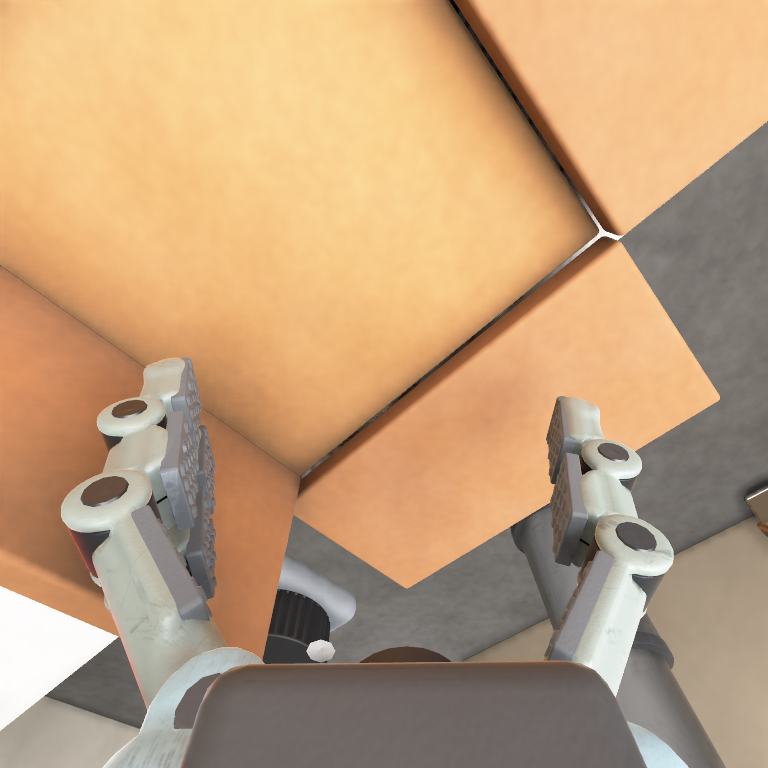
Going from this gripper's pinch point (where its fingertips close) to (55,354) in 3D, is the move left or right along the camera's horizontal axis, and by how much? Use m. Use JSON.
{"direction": "left", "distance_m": 0.114}

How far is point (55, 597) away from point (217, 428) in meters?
0.084

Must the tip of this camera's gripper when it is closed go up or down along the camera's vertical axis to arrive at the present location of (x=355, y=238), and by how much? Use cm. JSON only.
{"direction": "up", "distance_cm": 6.4}

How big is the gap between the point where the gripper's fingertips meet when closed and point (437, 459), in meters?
0.055

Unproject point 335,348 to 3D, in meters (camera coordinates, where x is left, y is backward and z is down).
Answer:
(0.020, -0.175, -0.015)

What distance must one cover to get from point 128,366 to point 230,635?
0.108 m

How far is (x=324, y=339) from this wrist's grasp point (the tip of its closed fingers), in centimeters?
4.6

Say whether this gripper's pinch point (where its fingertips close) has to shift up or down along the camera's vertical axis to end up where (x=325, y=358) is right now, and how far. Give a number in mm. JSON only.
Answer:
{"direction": "up", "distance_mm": 22}

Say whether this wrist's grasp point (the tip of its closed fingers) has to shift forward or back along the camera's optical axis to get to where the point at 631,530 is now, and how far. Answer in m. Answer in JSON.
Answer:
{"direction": "back", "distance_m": 0.054}

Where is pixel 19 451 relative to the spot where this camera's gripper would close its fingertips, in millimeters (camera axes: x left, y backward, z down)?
(102, 26, 8)

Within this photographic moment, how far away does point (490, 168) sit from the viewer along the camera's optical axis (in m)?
0.143

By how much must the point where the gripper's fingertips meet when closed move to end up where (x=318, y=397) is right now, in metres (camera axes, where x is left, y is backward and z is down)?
(0.028, -0.041, -0.005)

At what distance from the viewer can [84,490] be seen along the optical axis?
8.0cm

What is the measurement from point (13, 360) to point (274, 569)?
113 mm

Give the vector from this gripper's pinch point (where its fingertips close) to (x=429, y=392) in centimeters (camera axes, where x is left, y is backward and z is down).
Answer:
(-2.0, -2.7, -0.8)

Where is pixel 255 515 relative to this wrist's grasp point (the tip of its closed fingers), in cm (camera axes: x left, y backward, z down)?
(5.1, -2.4, 4.2)

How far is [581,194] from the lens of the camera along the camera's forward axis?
0.476ft

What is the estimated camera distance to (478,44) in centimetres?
13.5

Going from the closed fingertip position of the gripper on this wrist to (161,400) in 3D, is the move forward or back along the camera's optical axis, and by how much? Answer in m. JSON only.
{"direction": "back", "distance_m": 0.034}

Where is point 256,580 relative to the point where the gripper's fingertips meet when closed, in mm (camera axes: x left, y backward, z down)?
(44, -6, 59)
